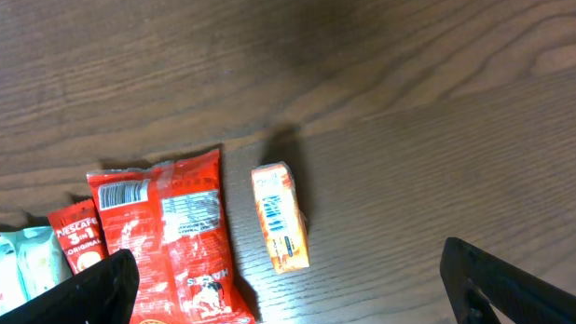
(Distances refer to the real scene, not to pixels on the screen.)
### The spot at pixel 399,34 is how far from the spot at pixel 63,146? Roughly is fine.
31 centimeters

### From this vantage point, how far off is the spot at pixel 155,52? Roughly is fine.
26 centimeters

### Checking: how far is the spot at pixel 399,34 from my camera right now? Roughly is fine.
25 centimeters

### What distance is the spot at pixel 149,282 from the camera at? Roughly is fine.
23 centimeters

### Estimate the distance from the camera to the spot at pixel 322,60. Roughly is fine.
26 centimeters

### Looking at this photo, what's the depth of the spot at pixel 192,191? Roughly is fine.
23 centimeters

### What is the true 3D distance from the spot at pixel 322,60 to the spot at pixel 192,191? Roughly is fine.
15 centimeters

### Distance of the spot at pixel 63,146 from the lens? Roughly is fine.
26 centimeters

